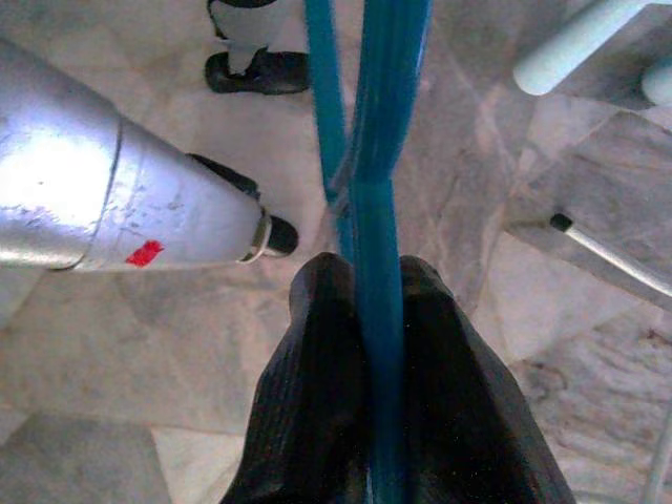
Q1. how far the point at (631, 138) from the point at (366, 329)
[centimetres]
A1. 90.1 centimetres

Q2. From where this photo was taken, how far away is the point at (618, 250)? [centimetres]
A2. 76.1 centimetres

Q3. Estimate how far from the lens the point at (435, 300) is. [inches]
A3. 2.8 inches

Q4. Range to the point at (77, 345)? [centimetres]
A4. 69.4 centimetres

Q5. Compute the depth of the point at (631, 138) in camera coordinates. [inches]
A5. 30.2 inches

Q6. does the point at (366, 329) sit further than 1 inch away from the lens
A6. yep

